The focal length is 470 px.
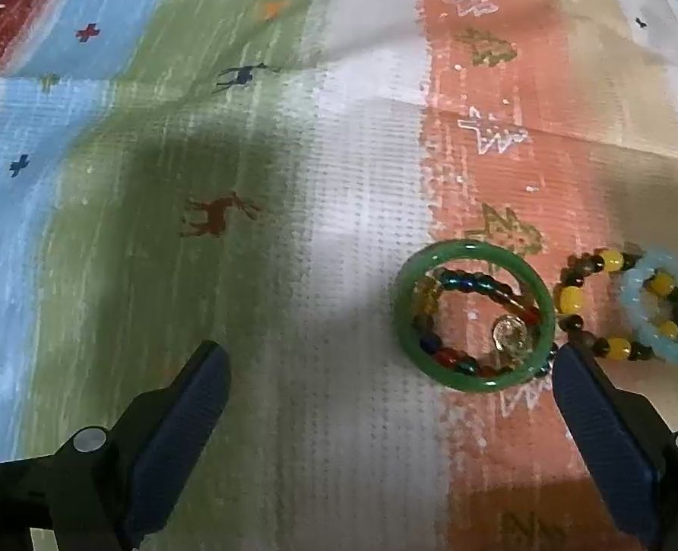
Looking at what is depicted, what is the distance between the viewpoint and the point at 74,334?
0.185 metres

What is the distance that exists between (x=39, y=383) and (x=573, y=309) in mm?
252

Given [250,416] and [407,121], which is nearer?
[250,416]

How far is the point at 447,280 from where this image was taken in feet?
0.697

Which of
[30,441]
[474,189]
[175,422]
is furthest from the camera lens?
[474,189]

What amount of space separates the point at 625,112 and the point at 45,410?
383 millimetres

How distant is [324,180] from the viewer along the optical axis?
22.6cm

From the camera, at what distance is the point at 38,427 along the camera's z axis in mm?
167

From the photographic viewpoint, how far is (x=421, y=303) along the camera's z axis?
207 mm

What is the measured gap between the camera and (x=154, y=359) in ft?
0.609

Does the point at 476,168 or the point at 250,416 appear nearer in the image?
the point at 250,416

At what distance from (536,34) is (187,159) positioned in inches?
10.13

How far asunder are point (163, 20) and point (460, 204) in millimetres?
227

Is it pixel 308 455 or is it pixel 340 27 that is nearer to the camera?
pixel 308 455

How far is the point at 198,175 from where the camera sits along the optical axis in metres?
0.220

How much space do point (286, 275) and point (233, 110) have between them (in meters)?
0.093

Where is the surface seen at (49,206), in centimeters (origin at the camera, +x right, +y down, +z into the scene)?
(-15.0, -3.1, 20.5)

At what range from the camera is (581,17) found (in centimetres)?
30.7

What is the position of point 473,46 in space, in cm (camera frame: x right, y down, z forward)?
(8.3, -14.5, 26.2)

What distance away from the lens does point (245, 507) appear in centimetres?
16.4

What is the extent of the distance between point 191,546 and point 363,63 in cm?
25.4

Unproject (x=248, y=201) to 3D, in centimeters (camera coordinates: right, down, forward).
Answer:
(-4.4, -3.5, 21.9)

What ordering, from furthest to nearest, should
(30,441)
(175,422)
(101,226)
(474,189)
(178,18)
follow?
1. (178,18)
2. (474,189)
3. (101,226)
4. (30,441)
5. (175,422)
